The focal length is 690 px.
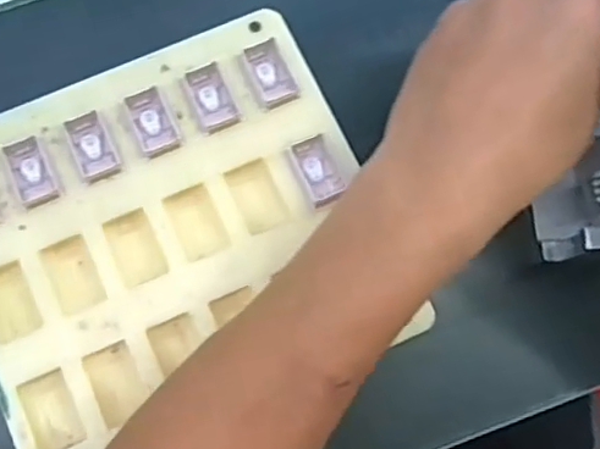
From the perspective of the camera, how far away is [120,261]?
0.32m

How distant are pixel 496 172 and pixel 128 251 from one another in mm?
163

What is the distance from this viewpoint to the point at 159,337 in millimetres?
313

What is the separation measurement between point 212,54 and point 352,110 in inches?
3.23

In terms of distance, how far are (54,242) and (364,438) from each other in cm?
17.5

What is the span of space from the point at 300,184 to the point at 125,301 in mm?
100

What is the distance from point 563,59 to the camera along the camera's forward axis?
0.27 meters

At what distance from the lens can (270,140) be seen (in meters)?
0.34

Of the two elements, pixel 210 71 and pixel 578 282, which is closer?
pixel 210 71

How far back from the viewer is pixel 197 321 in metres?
0.32

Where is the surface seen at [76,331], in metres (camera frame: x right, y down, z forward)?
(-0.103, 0.049, 0.305)

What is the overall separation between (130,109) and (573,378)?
0.837ft

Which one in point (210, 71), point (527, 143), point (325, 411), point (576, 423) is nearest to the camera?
point (325, 411)

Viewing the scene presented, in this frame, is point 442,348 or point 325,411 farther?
point 442,348

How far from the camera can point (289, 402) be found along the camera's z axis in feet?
0.78

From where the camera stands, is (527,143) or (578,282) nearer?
(527,143)

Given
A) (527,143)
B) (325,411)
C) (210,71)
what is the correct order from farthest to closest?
(210,71) → (527,143) → (325,411)

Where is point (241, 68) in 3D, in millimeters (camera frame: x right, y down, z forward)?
(-30, -78, 345)

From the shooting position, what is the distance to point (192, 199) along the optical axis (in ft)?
1.08

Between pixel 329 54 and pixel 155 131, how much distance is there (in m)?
0.11

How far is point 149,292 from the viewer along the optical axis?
0.32m

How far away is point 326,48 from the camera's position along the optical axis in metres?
0.39

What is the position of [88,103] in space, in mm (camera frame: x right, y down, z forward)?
(-104, -60, 327)
